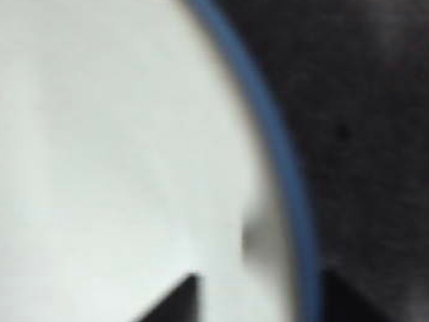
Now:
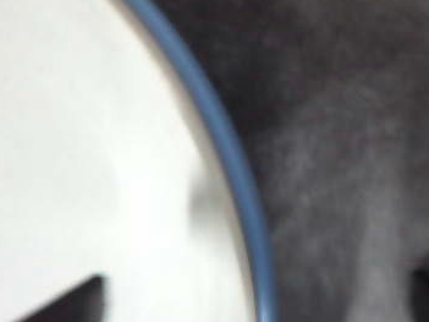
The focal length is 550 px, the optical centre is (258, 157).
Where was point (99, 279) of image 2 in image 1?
on the gripper
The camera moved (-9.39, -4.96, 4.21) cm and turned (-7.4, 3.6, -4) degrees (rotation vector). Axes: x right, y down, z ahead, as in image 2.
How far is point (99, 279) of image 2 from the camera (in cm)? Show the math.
Same point in image 1: it moves with the camera, so can't triangulate
Depth: about 12.0 cm
